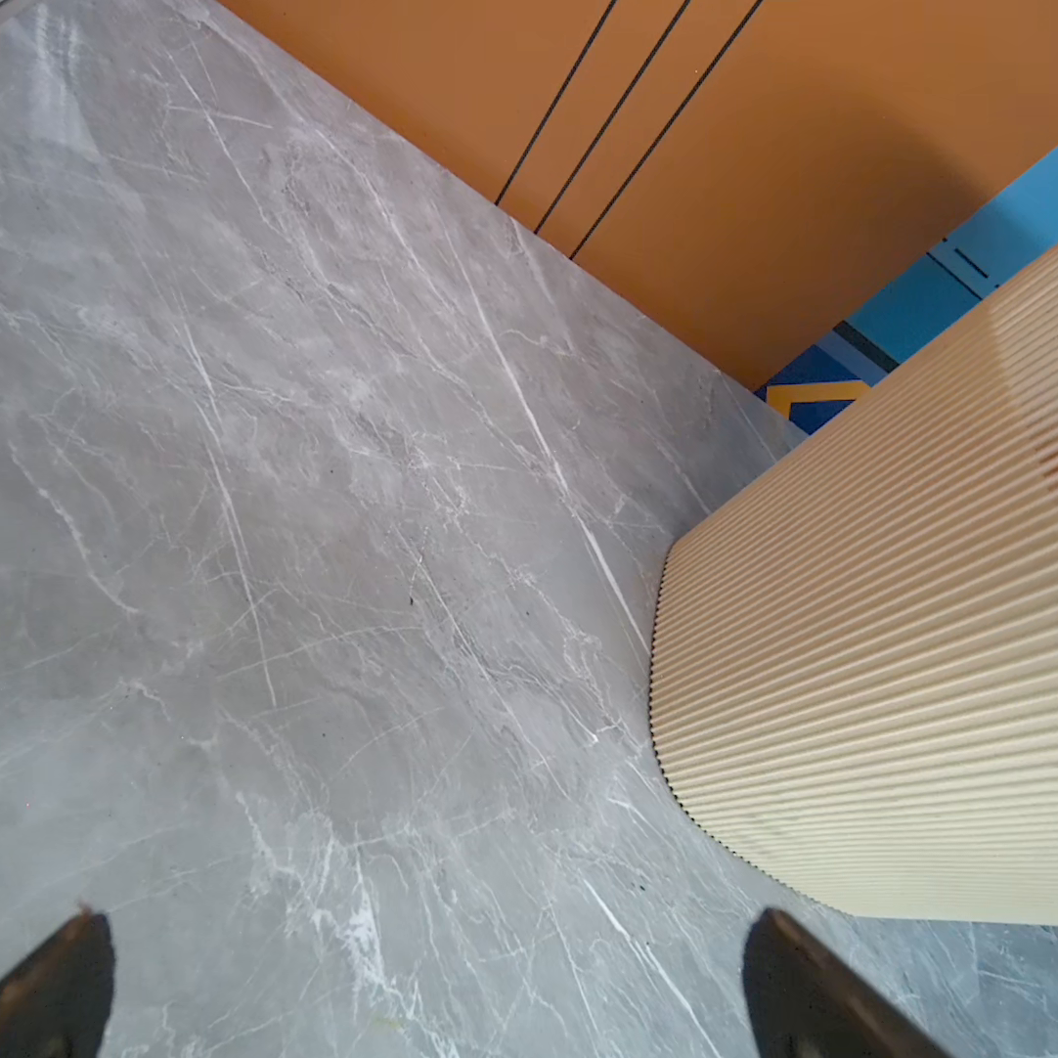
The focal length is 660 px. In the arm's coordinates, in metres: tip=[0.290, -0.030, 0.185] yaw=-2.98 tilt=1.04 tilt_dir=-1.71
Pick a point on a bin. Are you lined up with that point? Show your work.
Bin: pixel (990, 660)
Spot straight below the gripper: (199, 963)
Error right in the picture ≈ 0.205 m
Error up in the picture ≈ 0.079 m
Picture right, in the arm's axes = (cos(yaw), sin(yaw)) = (cos(-2.98), sin(-2.98)) = (-0.987, -0.161)
Picture up, in the arm's axes = (-sin(yaw), cos(yaw)) = (0.161, -0.987)
Move = error right × picture right + error up × picture up = 0.205 × (-0.987, -0.161) + 0.079 × (0.161, -0.987) = (-0.190, -0.111) m
Goal = tip + move = (0.290, -0.030) + (-0.190, -0.111) = (0.100, -0.141) m
Distance to move = √((-0.190)² + (-0.111)²) = 0.220 m
Lined up (within 0.02 m)? 0.220 ≥ 0.02, so no
